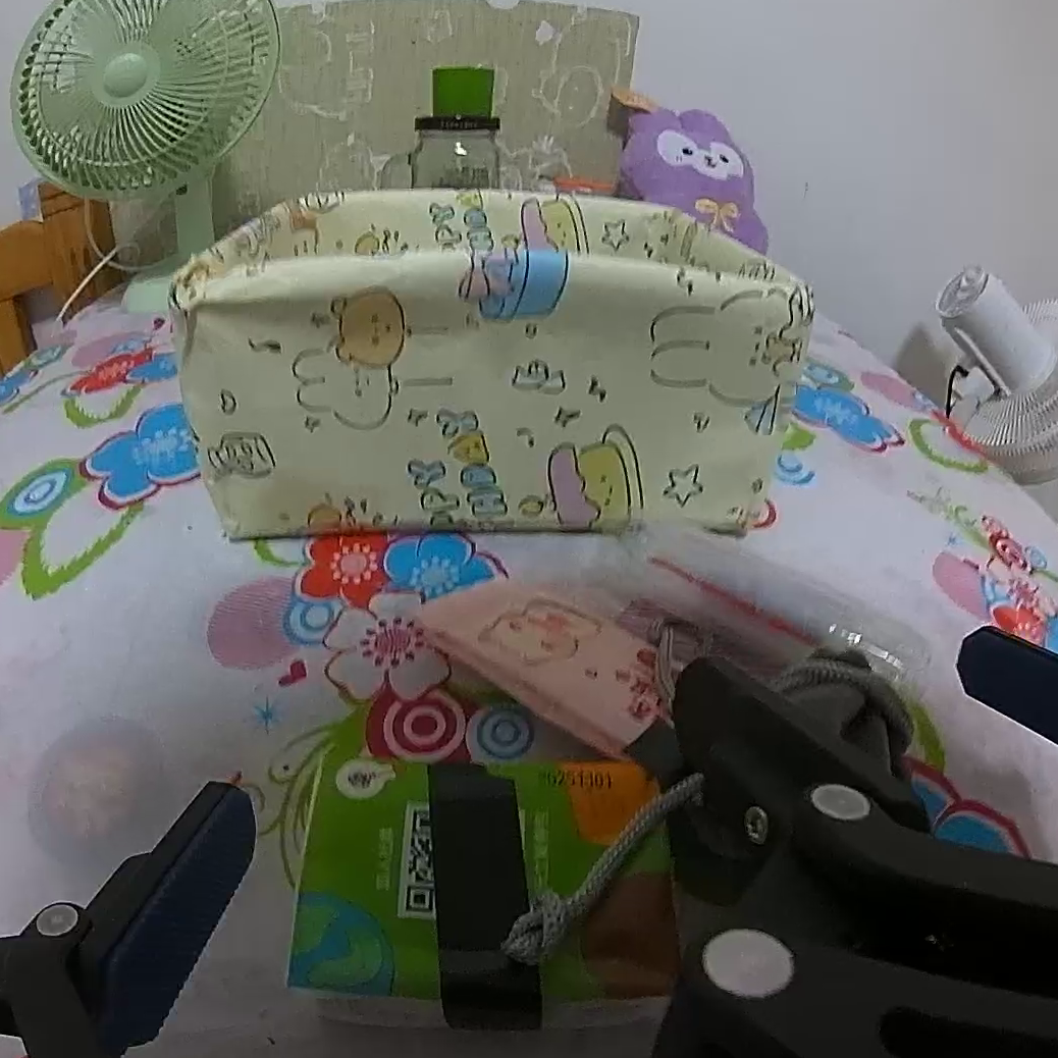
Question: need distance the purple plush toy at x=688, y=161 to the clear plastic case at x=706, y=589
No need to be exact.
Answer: Close to 49 centimetres.

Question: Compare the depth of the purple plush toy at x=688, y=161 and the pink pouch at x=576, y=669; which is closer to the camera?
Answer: The pink pouch is in front.

